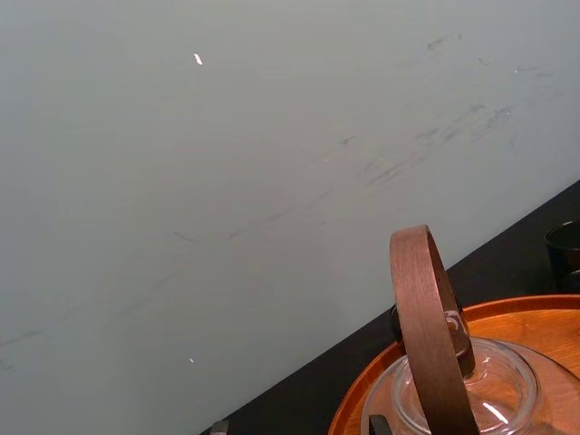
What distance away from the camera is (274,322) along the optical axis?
44.1cm

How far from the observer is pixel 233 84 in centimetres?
37.7

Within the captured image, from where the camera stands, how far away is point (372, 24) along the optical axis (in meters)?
0.412

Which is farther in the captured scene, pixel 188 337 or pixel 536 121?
pixel 536 121

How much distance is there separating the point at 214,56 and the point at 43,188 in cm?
21.1

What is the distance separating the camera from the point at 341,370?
397 mm

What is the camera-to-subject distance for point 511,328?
299mm

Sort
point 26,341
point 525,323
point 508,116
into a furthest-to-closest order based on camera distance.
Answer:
point 508,116
point 26,341
point 525,323

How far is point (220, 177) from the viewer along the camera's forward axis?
391mm

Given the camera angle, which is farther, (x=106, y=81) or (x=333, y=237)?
(x=333, y=237)

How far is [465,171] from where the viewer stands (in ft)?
1.597

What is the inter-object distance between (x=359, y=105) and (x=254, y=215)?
0.179 metres

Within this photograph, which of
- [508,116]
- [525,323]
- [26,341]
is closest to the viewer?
[525,323]

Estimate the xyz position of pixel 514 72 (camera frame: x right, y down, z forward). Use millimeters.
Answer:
(303, -199, 488)

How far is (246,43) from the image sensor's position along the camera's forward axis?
0.373 meters

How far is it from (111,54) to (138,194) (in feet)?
0.444

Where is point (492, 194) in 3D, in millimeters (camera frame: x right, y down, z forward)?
(283, -33, 507)

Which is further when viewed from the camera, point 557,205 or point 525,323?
point 557,205

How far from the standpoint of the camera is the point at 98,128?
1.142 ft

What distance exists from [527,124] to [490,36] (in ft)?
0.446

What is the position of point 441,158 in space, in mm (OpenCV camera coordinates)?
(196, -79, 473)

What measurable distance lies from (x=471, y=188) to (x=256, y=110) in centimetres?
31.3

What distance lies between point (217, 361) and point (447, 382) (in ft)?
1.156
